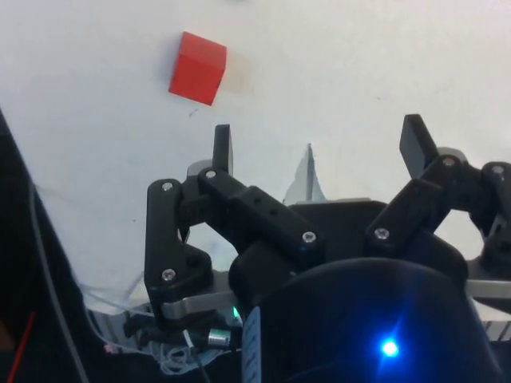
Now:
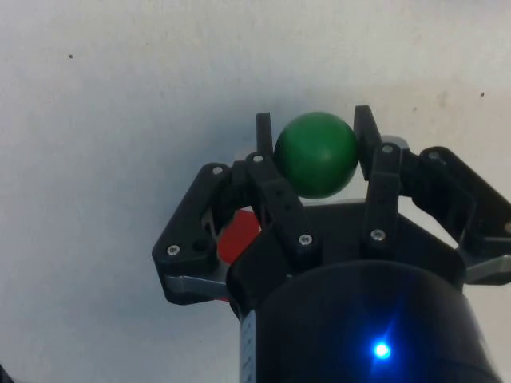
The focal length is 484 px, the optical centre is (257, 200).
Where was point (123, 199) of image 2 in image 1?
[134, 28]
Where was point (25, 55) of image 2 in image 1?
out of view
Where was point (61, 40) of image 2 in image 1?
out of view
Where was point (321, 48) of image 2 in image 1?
out of view
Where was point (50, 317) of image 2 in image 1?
[71, 125]
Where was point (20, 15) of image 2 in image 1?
out of view
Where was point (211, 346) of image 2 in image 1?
[187, 160]
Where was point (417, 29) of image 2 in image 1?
out of view
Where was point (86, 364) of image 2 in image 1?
[94, 171]
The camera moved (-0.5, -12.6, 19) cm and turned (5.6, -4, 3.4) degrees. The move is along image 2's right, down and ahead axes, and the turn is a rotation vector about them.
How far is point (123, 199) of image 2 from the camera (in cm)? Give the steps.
Same point in image 1: (134, 28)
Lens distortion: small
Without the rotation = (134, 28) rotated by (-5.6, 4, -3.4) degrees = (164, 88)
Shift in y = 88 - 199 = -111 px
Pixels from centre = 88 - 200 = -112 px
Depth = (focal length * move down - pixels from centre * move ahead) / shift = (484 * (-12.6) - (-112) * 19) / (-111) = (-6098.4 - (-2128)) / (-111) = -3970.4 / (-111) = 35.8 cm
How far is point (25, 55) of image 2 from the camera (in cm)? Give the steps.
Same point in image 1: out of view, so can't triangulate
Depth by eye ≈ 29.4 cm
